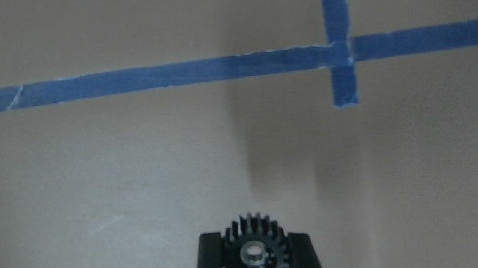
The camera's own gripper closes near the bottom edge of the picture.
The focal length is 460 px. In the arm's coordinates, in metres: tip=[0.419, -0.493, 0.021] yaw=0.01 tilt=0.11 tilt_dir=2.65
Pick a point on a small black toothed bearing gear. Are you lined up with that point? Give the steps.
Small black toothed bearing gear: at (255, 255)
Where the gripper would land: (253, 262)
Error right in the image ≈ 0.002 m
Error up in the image ≈ 0.007 m
Image right, in the arm's axes = (cos(yaw), sin(yaw)) = (cos(0.01), sin(0.01)) = (1.000, 0.010)
Image up, in the arm's axes = (-sin(yaw), cos(yaw)) = (-0.010, 1.000)
Move = error right × image right + error up × image up = 0.002 × (1.000, 0.010) + 0.007 × (-0.010, 1.000) = (0.002, 0.007) m
Target = tip + move = (0.419, -0.493) + (0.002, 0.007) = (0.421, -0.486) m
Distance to move = √(0.002² + 0.007²) = 0.007 m
Lined up (within 0.02 m)? 0.007 < 0.02, so yes
